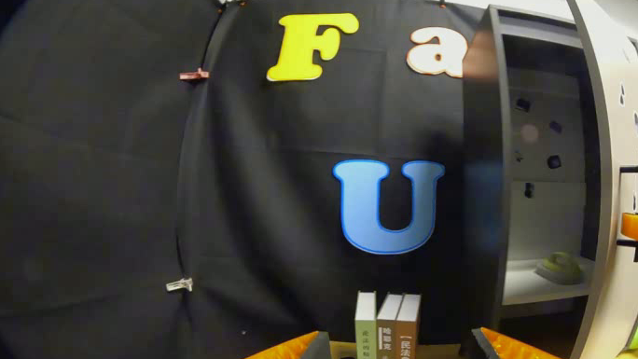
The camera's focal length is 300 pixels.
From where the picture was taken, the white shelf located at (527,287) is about 428 millimetres away.
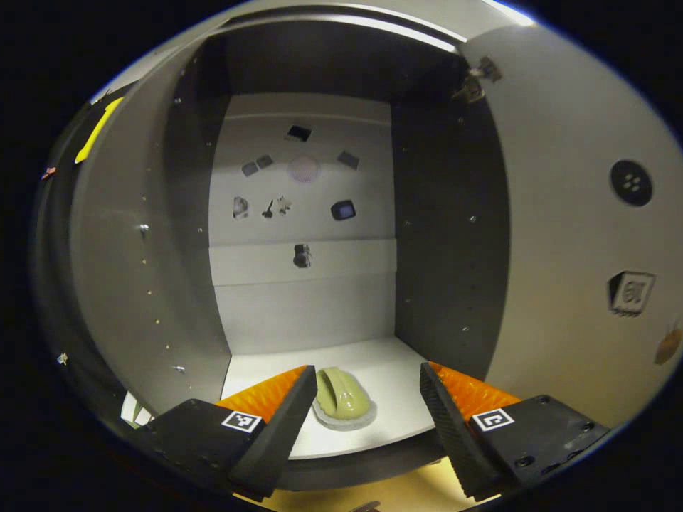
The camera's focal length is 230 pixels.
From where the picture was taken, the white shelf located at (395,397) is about 256 millimetres away.
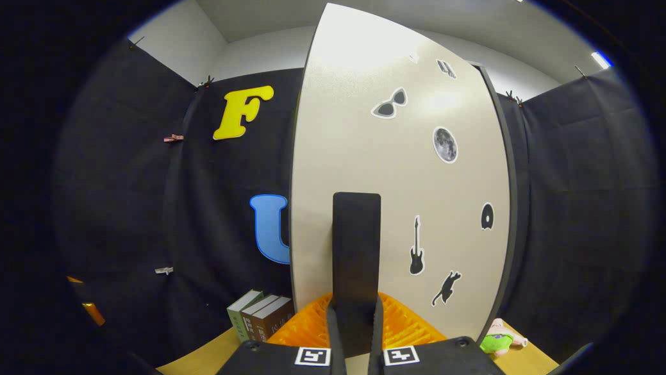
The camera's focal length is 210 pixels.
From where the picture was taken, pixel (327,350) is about 63 millimetres away.
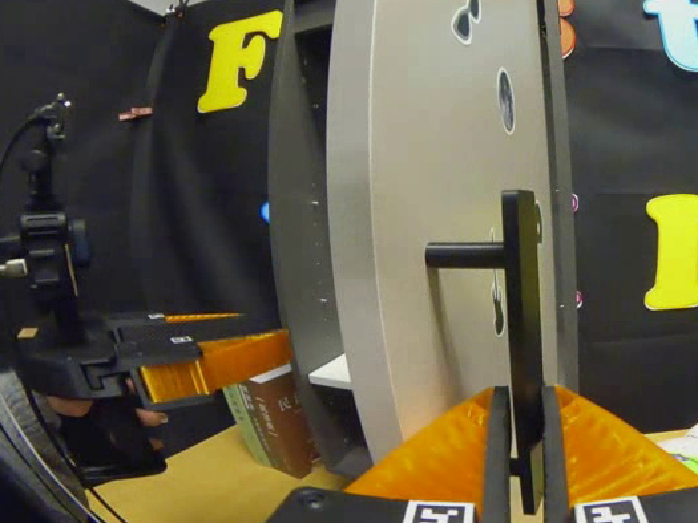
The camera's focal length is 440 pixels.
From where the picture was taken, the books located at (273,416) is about 795 millimetres away.
